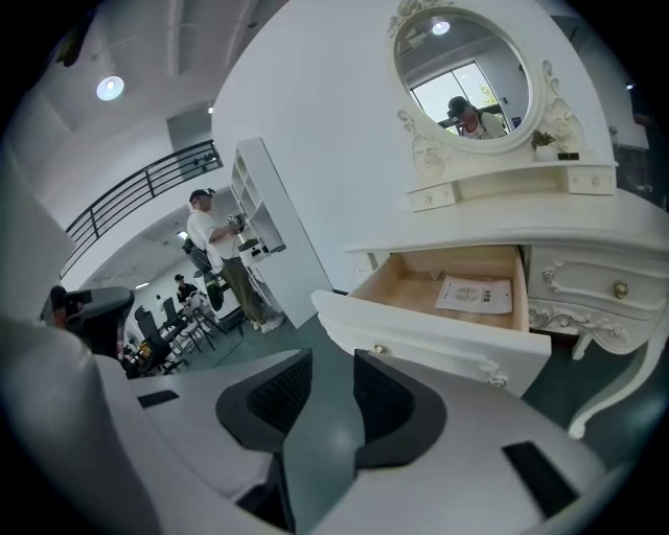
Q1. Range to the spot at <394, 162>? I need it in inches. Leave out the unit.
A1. 23.9

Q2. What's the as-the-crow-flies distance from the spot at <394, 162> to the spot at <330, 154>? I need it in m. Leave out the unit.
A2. 0.417

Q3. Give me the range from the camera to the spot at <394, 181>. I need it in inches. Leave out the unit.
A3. 26.1

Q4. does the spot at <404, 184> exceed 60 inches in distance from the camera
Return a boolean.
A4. false

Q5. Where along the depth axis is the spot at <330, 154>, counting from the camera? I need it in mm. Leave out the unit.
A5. 820

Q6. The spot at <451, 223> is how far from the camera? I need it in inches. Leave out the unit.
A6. 12.4

